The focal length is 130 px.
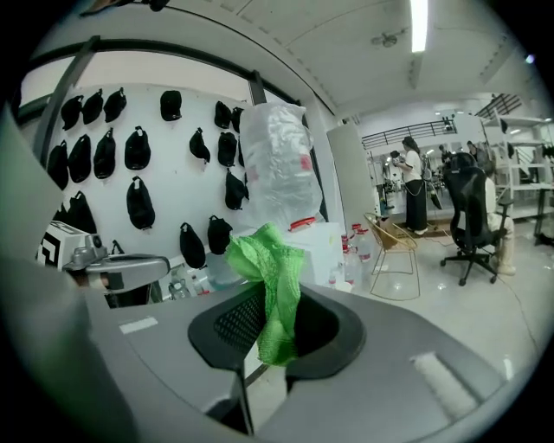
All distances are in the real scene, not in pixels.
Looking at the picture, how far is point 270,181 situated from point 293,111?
279mm

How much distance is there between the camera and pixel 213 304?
6.1 cm

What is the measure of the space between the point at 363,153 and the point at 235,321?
2.060m

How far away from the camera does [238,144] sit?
0.935 meters

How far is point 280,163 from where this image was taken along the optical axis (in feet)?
1.267

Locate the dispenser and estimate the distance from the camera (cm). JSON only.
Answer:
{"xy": [325, 242], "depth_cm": 40.8}

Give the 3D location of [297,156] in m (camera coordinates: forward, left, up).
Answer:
(0.401, -0.060, 0.204)

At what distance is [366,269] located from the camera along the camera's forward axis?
125.1 cm

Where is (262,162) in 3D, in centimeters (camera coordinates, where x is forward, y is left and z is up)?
(40.9, 5.3, 18.6)

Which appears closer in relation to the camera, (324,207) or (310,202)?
(310,202)

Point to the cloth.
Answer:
[273,277]

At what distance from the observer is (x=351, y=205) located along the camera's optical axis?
5.593ft

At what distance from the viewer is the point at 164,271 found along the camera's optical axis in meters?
0.125

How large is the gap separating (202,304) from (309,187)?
1.424ft

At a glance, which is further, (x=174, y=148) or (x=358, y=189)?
(x=358, y=189)

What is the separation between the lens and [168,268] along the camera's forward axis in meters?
0.133

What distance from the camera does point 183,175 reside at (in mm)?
673

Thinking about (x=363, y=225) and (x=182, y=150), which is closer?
(x=182, y=150)

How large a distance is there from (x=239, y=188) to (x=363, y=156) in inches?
65.50
